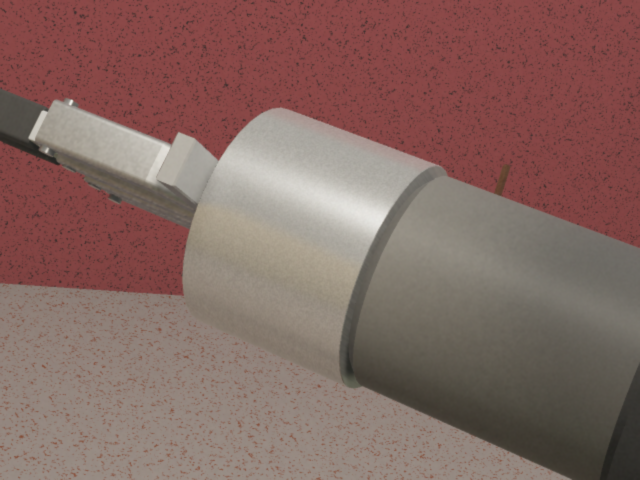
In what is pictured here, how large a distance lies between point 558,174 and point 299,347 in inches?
113.62

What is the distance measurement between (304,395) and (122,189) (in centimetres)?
241.5

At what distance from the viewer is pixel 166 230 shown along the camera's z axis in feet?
9.72

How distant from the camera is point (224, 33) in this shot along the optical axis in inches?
109.82

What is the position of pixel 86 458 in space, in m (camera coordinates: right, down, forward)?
(-0.416, 0.389, 2.420)

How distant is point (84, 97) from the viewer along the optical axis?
2.77 m

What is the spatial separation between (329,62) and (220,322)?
254.1cm

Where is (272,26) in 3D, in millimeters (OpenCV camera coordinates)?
(-98, -442, 2812)

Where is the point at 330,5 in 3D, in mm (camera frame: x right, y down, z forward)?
(22, -488, 2827)

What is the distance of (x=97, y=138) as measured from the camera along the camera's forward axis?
1.254ft

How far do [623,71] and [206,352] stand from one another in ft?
3.77

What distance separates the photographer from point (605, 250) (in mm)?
343

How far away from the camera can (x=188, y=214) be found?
0.39m

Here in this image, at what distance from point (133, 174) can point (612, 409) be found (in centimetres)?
14.4

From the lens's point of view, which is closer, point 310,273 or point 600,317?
point 600,317

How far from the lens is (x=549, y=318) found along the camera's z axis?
1.088 ft

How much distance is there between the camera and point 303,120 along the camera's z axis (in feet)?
1.25

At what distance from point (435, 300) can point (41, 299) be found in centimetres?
262.6

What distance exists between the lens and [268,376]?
2823 millimetres
